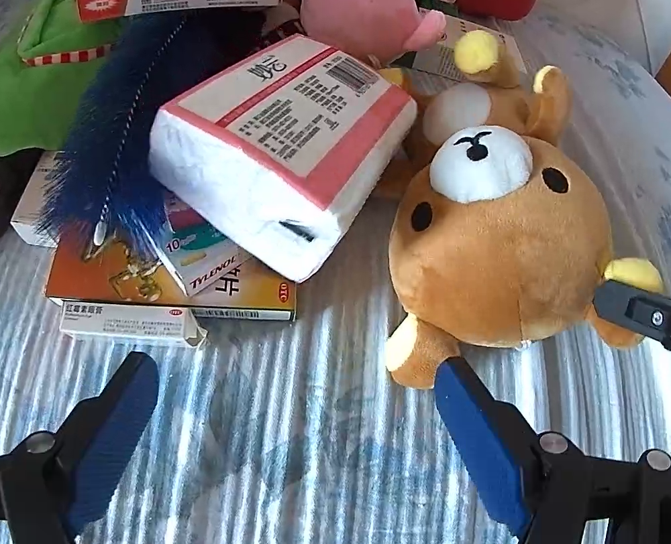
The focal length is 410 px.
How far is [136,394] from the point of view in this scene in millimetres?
96

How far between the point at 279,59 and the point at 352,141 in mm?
58

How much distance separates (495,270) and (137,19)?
0.24m

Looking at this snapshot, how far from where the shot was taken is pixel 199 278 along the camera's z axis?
19.4cm

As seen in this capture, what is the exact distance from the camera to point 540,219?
0.532ft

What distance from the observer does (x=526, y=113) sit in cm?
20.4

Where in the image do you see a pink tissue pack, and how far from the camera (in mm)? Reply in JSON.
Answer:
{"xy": [281, 151], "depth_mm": 147}

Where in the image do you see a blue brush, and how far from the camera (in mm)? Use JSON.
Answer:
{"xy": [120, 144], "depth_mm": 169}

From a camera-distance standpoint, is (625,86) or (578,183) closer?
(578,183)

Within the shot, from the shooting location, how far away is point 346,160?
0.519ft

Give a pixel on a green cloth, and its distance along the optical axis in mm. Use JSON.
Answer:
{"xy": [39, 77], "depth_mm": 189}

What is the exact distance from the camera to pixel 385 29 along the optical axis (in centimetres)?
21.6

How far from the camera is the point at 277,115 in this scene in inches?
6.08

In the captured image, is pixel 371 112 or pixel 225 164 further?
pixel 371 112

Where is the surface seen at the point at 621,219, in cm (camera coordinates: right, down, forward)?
(25.7, -4.2, 30.1)

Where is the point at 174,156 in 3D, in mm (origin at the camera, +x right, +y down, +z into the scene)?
(-63, -45, 148)

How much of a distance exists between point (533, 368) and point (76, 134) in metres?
0.29

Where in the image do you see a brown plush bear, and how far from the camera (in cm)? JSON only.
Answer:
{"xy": [496, 231], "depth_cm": 16.6}

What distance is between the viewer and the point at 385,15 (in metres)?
0.21

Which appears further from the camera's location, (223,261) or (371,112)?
(223,261)

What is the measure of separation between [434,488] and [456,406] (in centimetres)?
12.1
